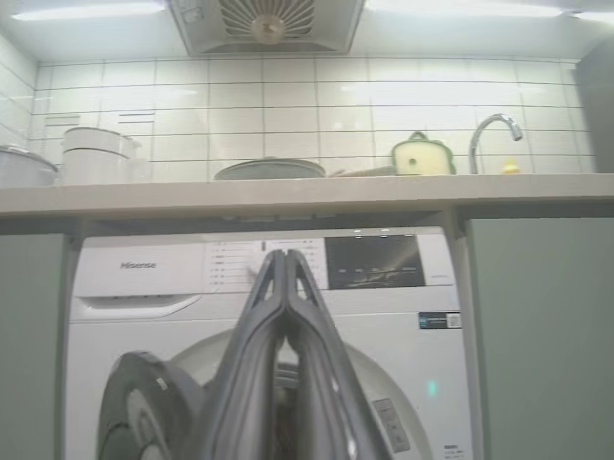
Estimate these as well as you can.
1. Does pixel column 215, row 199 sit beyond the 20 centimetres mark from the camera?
Yes
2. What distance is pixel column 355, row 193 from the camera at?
Approx. 50.0 centimetres
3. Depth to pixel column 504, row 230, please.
Approx. 52.7 centimetres
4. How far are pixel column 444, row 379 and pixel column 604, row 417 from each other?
Approx. 28.9 centimetres
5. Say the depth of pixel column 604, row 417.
Approx. 48.9 centimetres
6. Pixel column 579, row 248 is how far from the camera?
Approx. 52.9 centimetres
